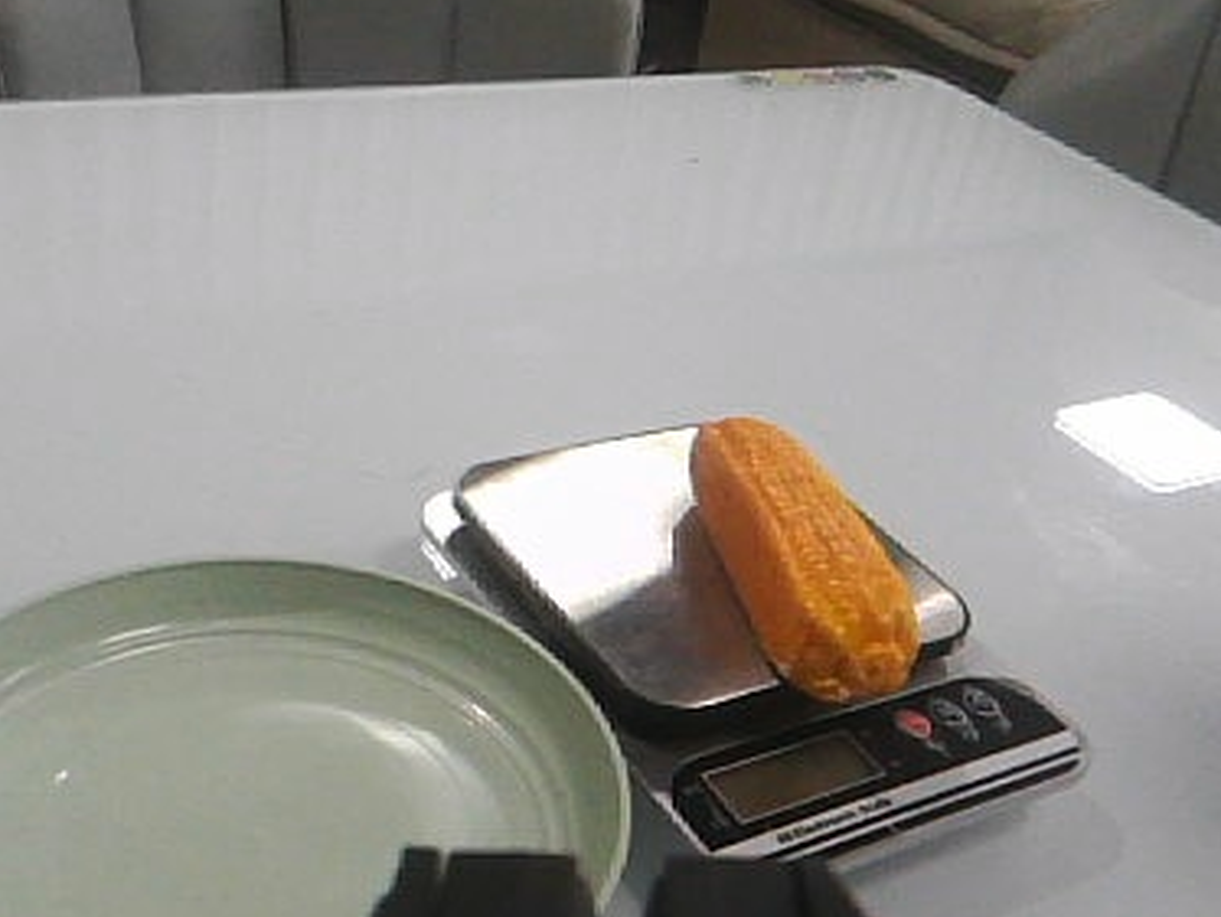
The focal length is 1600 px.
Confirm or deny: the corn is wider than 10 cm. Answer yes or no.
no
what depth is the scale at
~53.0 cm
